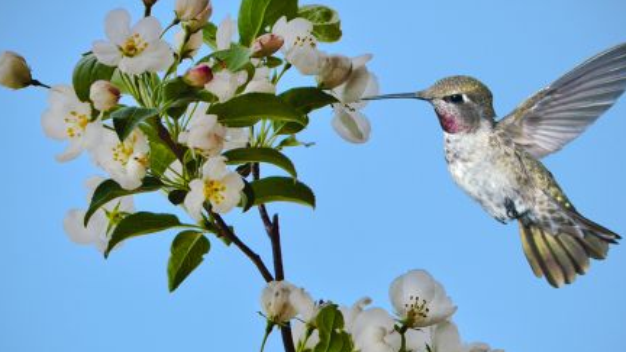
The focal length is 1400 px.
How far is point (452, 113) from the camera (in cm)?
52.2
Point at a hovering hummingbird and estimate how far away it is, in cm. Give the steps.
Location: (520, 151)
Edges: (532, 270), (541, 90)
Span in the image = sqrt((541 - 532)**2 + (270 - 90)**2) = 180 px
Physical span ~ 6.7 cm
Depth = focal length * physical span / span in the image = 1400 * 6.7 / 180 = 52.1 cm
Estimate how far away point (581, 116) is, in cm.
53.5
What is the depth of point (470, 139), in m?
0.53
